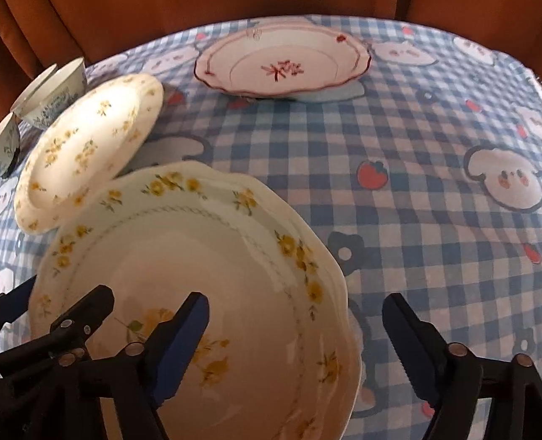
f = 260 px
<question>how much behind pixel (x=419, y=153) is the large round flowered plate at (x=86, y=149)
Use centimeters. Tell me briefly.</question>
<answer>4.0 cm farther.</answer>
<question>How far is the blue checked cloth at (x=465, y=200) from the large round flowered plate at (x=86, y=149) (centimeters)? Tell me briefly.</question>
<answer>approx 36.3 cm</answer>
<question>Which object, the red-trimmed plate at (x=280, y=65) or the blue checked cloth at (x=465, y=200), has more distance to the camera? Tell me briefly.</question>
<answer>The red-trimmed plate is further away.</answer>
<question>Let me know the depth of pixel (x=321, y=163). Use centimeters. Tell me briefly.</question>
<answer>It's about 18.6 cm away.</answer>
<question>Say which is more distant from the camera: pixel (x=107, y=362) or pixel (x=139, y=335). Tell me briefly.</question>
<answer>That's pixel (x=139, y=335).</answer>
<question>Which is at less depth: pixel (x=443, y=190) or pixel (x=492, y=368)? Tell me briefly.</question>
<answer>Going with pixel (x=492, y=368).</answer>
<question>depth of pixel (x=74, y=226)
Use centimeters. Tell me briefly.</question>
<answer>It's about 14.5 cm away.</answer>
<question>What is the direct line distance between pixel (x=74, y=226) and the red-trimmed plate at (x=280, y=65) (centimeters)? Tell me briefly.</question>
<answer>Roughly 24.8 cm in a straight line.</answer>
